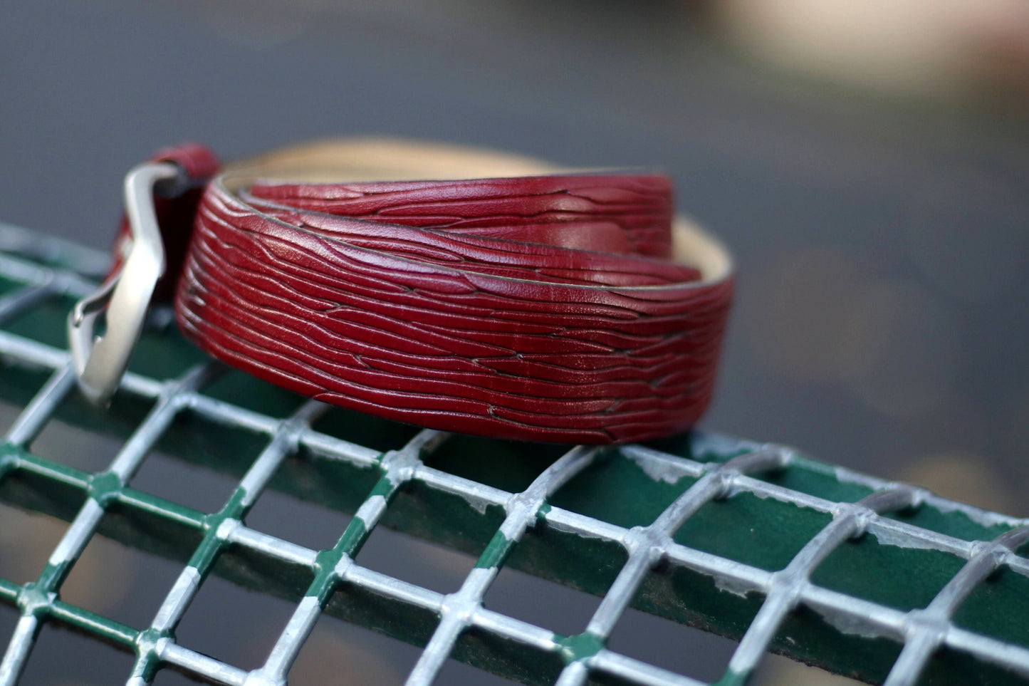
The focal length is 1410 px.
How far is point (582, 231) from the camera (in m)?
0.302
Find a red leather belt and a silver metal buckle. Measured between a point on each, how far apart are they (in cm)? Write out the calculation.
Red leather belt: pixel (443, 291), depth ≈ 27.7 cm
Silver metal buckle: pixel (122, 291), depth ≈ 29.7 cm
Difference in the image plane ≈ 6.8 cm
Depth difference = 29.7 - 27.7 = 2.0 cm
Distance = sqrt(difference in the image plane^2 + depth difference^2) = sqrt(6.8^2 + 2.0^2) = 7.1 cm
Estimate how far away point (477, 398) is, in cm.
28.4
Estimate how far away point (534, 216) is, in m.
0.295
